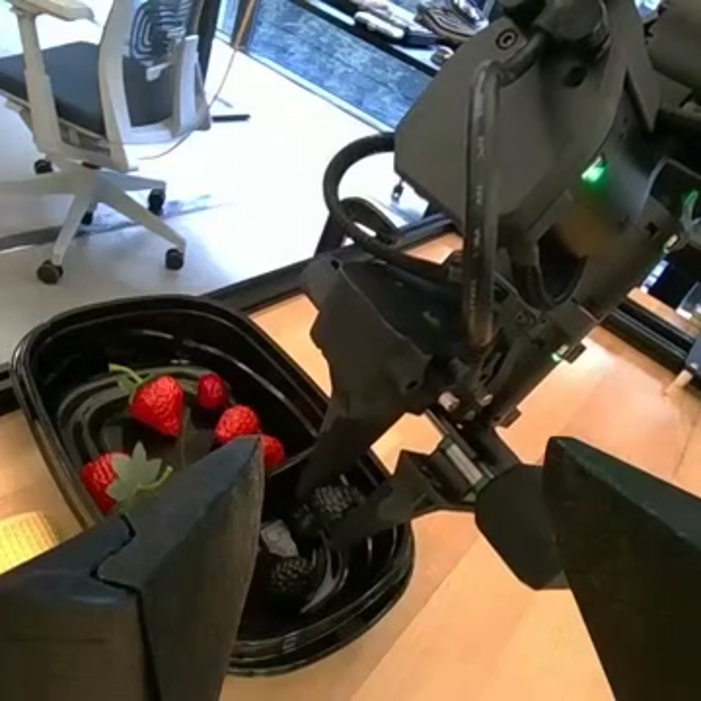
Keeping the gripper fixed, to line up with it the strawberry at <160, 396> would have to be pushed in this view to the right.
In image coordinates, the gripper lies on the following side of the black tupperware: right.
